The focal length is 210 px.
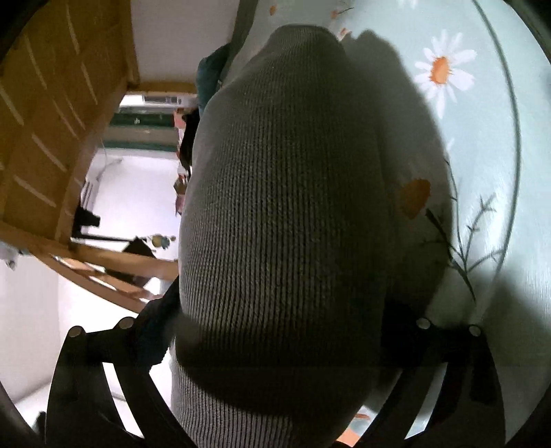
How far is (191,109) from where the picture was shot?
1.17 metres

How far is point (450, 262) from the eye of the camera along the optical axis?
0.277 ft

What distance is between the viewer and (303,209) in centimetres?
7.2

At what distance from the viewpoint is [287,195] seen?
0.07 m

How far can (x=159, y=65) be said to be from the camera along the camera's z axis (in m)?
0.81

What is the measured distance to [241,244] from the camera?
0.244 feet

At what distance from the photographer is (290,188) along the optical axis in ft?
0.24

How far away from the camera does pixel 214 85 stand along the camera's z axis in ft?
2.51

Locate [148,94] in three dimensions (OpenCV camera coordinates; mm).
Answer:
(-794, -821, 976)

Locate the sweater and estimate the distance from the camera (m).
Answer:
(286, 193), 0.074 m
